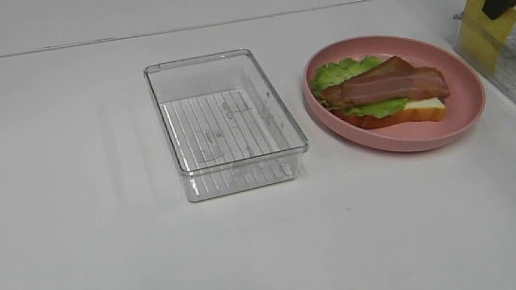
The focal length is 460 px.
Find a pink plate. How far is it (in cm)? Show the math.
Location: (421, 136)
Endpoints: (304, 85), (484, 103)
Size in pixels = √((484 - 304)² + (103 - 85)²) = 181 px
Real size ≈ 20.3 cm
Depth = focal length · real size / size in pixels = 460 · 20.3 / 181 = 51.6 cm
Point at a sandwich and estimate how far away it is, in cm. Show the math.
Location: (373, 93)
Endpoints: (312, 92), (449, 92)
Size in pixels = 449 - 312 = 137 px
Real size ≈ 15.9 cm
Depth = focal length · real size / size in pixels = 460 · 15.9 / 137 = 53.4 cm
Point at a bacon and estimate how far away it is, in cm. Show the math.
Location: (394, 79)
Endpoints: (337, 85), (442, 75)
Size in pixels = √((442 - 337)² + (85 - 75)²) = 105 px
Real size ≈ 12.7 cm
Depth = focal length · real size / size in pixels = 460 · 12.7 / 105 = 55.6 cm
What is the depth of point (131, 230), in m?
0.455
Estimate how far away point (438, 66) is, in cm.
60.2
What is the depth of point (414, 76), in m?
0.555
